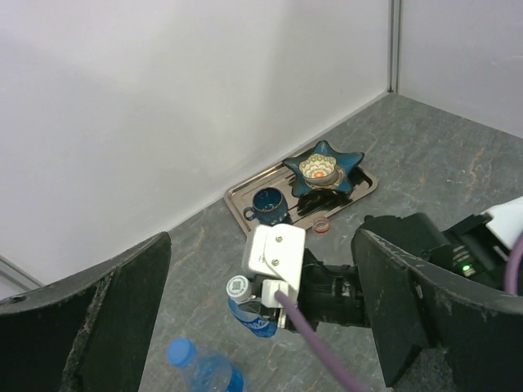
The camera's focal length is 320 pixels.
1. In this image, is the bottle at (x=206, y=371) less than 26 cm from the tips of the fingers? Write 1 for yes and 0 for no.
0
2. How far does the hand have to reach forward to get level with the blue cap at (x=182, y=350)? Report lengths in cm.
~2.4 cm.
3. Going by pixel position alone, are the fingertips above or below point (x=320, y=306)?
Above.
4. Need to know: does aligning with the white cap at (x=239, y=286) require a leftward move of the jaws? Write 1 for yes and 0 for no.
1
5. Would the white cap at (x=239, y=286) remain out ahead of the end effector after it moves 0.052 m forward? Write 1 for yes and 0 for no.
1
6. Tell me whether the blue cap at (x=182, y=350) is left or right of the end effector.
Left.
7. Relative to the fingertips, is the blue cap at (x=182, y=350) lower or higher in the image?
Lower.
